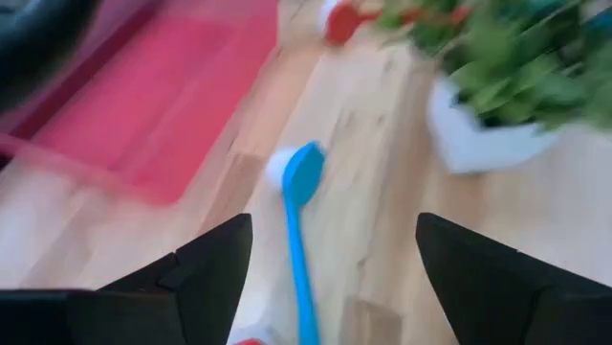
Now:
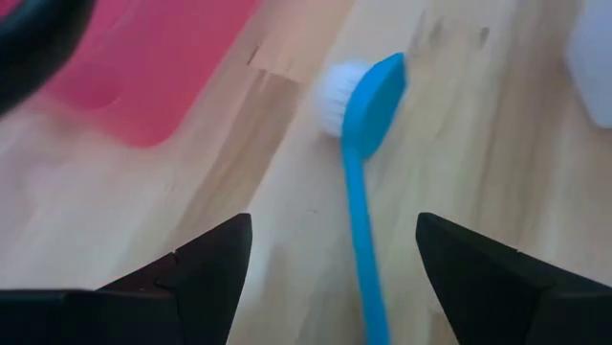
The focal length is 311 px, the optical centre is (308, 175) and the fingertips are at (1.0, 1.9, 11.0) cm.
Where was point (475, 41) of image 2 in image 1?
[374, 124]
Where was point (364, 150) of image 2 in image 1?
[299, 199]
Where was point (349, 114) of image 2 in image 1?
[286, 179]
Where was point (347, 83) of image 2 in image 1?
[285, 159]
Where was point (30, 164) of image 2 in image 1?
[90, 223]
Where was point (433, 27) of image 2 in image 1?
[348, 117]
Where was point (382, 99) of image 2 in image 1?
[307, 166]
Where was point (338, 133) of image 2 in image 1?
[283, 190]
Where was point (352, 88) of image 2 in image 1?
[287, 162]
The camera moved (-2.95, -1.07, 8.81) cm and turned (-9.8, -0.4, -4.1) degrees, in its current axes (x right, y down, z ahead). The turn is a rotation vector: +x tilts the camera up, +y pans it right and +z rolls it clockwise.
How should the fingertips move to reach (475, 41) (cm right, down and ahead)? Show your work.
Match in image 1: (374, 124)
Lens distortion: small
Corrected for the turn = (374, 124) rotated by (9.8, 0.4, 4.1) degrees = (385, 72)
Disparity in x = 385 - 475 = -90 px
Pixels from centre = 385 - 308 = 77 px
Depth = (focal length × move right - pixels from centre × move ahead) / disparity = (311 × (-2.95) - 77 × 8.81) / (-90) = (-917.45 - 678.37) / (-90) = -1595.82 / (-90) = 17.7 cm
Right of the camera = (x - centre x) × depth / focal length = (475 - 308) × 17.7 / 311 = 9.5 cm
Down from the camera = (y - centre y) × depth / focal length = (41 - 175) × 17.7 / 311 = -7.6 cm
Offset = (right, down, depth) - fingertips = (9.5, -7.6, 17.7) - (1.0, 1.9, 11.0) = (8.5, -9.5, 6.7) cm
Is that point where the fingertips would close? no
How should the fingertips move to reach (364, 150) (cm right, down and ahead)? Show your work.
Match in image 1: (299, 199)
Lens distortion: small
Corrected for the turn = (299, 199) rotated by (9.8, 0.4, 4.1) degrees = (301, 145)
Disparity in x = 301 - 364 = -63 px
Pixels from centre = 301 - 308 = -7 px
Depth = (focal length × move right - pixels from centre × move ahead) / disparity = (311 × (-2.95) - (-7) × 8.81) / (-63) = (-917.45 - (-61.67)) / (-63) = -855.78 / (-63) = 13.6 cm
Right of the camera = (x - centre x) × depth / focal length = (364 - 308) × 13.6 / 311 = 2.4 cm
Down from the camera = (y - centre y) × depth / focal length = (150 - 175) × 13.6 / 311 = -1.1 cm
Offset = (right, down, depth) - fingertips = (2.4, -1.1, 13.6) - (1.0, 1.9, 11.0) = (1.4, -3.0, 2.6) cm
Is that point where the fingertips would close? no
